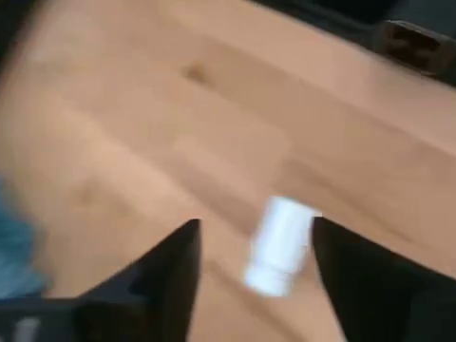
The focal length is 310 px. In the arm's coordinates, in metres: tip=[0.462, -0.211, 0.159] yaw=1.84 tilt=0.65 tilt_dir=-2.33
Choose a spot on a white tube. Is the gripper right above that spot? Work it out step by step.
White tube: at (280, 244)
Spot straight below the gripper: (309, 231)
Gap right in the image ≈ -0.021 m
Gap up in the image ≈ -0.011 m
Image right, in the arm's axes = (cos(yaw), sin(yaw)) = (cos(1.84), sin(1.84)) = (-0.266, 0.964)
Image up, in the arm's axes = (-sin(yaw), cos(yaw)) = (-0.964, -0.266)
Move = gap right · image right + gap up · image up = -0.021 · (-0.266, 0.964) + (-0.011) · (-0.964, -0.266) = (0.016, -0.017) m
Goal = tip + move = (0.462, -0.211) + (0.016, -0.017) = (0.478, -0.228) m
Distance to move = √(0.016² + (-0.017)²) = 0.023 m
Lined up (within 0.02 m)? 0.023 ≥ 0.02, so no
